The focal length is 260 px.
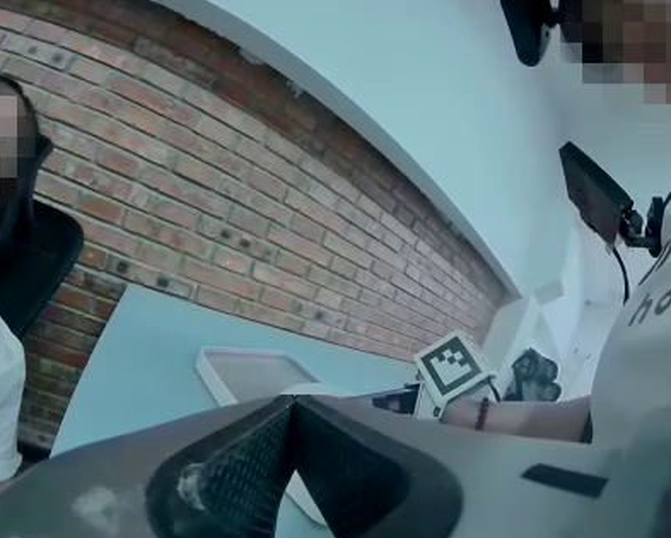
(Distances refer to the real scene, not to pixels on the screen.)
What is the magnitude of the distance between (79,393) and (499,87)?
5.709ft

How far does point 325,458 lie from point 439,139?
39.35 inches

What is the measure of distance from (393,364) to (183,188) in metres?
1.011

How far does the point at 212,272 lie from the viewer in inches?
25.28

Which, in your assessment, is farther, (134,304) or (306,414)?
(134,304)

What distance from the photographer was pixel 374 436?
0.074 m

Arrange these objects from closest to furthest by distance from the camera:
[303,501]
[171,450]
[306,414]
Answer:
[171,450] < [306,414] < [303,501]

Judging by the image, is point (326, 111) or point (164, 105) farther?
point (326, 111)

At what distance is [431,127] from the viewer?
81.5 cm

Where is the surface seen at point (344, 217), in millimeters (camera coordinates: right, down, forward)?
(30, -169, 853)

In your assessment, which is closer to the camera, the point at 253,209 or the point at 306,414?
the point at 306,414

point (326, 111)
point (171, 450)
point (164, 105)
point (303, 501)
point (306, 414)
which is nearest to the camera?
point (171, 450)

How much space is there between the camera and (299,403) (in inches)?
3.87

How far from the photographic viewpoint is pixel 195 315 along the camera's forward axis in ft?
1.841

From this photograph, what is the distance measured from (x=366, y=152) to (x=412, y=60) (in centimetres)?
34.9

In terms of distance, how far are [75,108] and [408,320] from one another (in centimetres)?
138.5

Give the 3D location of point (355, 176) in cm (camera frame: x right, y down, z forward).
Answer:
(7.3, -30.7, 84.4)

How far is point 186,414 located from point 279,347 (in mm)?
395

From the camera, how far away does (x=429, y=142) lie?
2.700 feet

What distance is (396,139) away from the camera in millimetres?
737

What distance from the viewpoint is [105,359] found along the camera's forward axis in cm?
24.7

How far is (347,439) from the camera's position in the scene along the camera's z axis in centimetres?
7.7

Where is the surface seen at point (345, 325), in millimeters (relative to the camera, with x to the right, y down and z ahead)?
(41, 211, 962)
